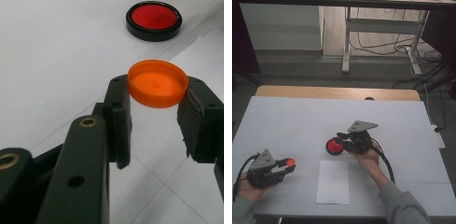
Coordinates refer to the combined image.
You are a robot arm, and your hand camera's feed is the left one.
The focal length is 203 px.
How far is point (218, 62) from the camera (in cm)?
22.4
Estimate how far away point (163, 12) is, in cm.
25.4
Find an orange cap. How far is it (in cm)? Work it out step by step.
Position in the image: (158, 84)
Endpoints: (128, 84), (188, 84)
Apparent size = 188 − 128 = 60 px
Real size ≈ 3.1 cm
Distance from the camera = focal length × real size / apparent size = 203 × 3.1 / 60 = 10.5 cm
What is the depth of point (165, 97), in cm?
9.9
